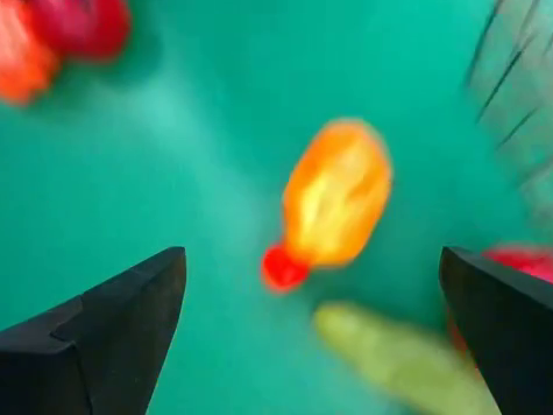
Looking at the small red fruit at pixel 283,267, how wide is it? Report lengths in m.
approx. 0.030 metres
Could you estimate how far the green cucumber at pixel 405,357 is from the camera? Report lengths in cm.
approx. 21.9 centimetres
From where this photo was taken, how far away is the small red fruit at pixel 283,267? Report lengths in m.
approx. 0.249 metres
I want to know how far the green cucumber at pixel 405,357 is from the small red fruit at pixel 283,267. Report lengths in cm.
approx. 9.1 centimetres
